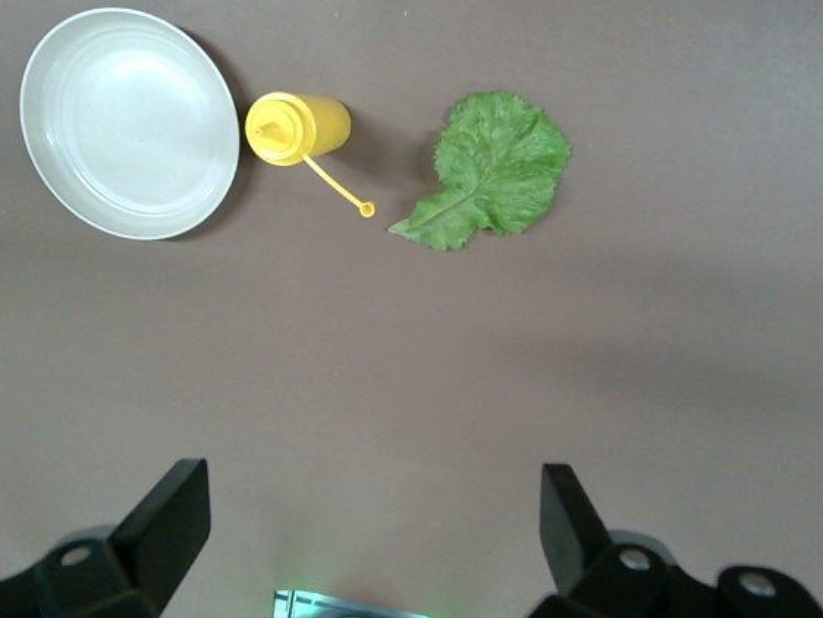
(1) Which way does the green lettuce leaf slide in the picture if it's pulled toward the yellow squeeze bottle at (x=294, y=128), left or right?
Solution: Left.
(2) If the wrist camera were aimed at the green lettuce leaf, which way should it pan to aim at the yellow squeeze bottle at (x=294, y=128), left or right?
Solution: Left.
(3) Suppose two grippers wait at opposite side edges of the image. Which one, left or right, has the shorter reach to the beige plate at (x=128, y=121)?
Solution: Left.
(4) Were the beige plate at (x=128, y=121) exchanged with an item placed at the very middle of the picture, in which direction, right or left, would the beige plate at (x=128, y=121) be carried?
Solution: Right.
